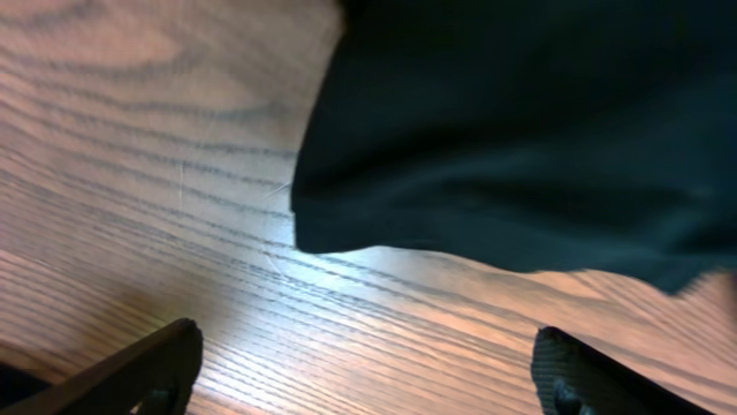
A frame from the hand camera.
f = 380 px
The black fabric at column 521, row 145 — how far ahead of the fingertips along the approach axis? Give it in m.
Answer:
0.050 metres
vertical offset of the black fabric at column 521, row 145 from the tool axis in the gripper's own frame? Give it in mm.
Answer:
Up by 36 millimetres
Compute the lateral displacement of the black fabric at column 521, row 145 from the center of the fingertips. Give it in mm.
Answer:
Right by 51 millimetres
